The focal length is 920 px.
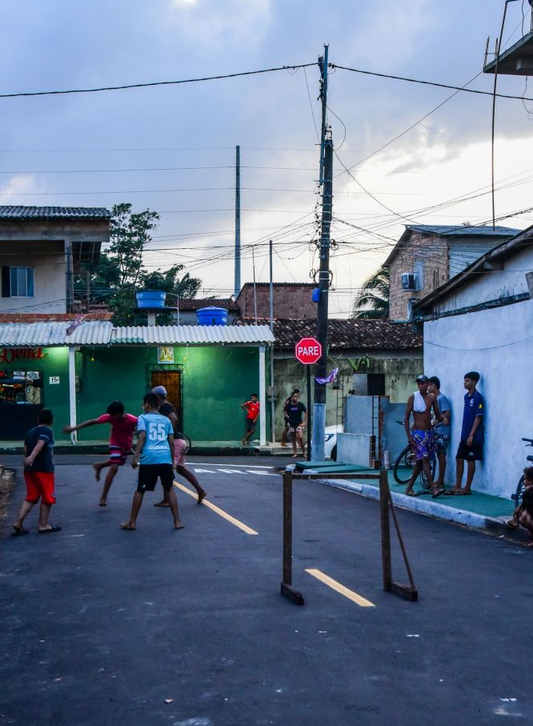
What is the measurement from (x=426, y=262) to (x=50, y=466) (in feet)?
107

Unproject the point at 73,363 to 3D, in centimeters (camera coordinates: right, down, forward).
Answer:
(-614, 0, 2941)

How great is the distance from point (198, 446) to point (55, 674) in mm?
23960

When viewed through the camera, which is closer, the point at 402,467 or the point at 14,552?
the point at 14,552

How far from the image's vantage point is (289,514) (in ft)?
27.2

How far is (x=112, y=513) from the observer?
43.5 ft

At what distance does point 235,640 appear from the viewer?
643 centimetres

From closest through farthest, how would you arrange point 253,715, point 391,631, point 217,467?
point 253,715 → point 391,631 → point 217,467

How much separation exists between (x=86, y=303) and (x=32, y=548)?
95.8 ft

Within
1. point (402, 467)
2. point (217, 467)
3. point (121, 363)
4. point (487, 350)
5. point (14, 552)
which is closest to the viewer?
point (14, 552)

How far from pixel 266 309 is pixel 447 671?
1729 inches

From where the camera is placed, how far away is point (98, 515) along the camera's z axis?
13197mm

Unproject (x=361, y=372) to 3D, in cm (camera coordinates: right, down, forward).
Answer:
(375, 38, 3649)

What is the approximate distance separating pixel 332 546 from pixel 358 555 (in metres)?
0.68

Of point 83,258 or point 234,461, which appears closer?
point 234,461

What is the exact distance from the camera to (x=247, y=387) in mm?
32492

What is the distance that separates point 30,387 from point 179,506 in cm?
1816

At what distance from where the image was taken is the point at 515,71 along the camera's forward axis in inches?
822

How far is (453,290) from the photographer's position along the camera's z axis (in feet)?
93.4

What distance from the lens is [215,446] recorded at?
29811mm

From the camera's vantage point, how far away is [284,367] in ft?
115

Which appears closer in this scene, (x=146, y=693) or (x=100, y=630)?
(x=146, y=693)

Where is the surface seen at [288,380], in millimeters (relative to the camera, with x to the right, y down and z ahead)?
(835, 671, 35087)
